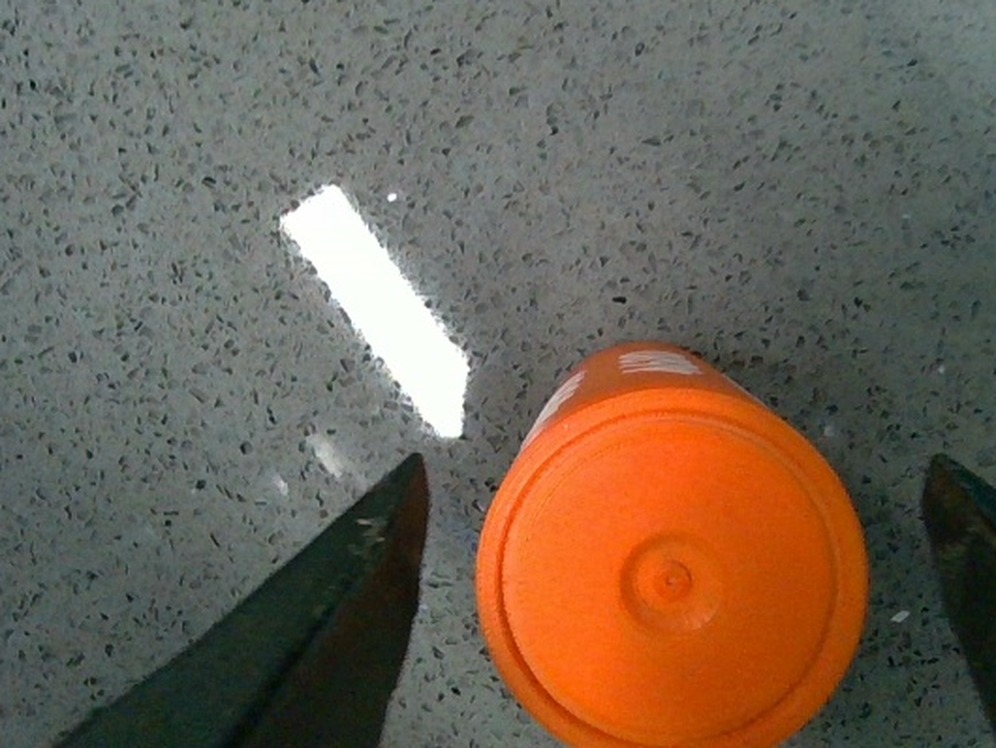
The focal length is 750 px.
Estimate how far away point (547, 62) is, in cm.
16.2
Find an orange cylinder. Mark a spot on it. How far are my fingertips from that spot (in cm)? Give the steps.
Where the fingertips would meet: pixel (659, 474), depth ≈ 10.0 cm
Orange cylinder: pixel (671, 583), depth ≈ 8.5 cm
Forward = object depth - fingertip depth = 8.5 - 10.0 = -1.5 cm
Right of the fingertips ≈ 0.0 cm
Down from the fingertips ≈ 0.9 cm
Total distance = sqrt(forward^2 + right^2 + down^2) = sqrt((-1.5)^2 + 0.0^2 + 0.9^2) = 1.7 cm
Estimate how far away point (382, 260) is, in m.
0.163
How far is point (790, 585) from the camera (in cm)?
8.4
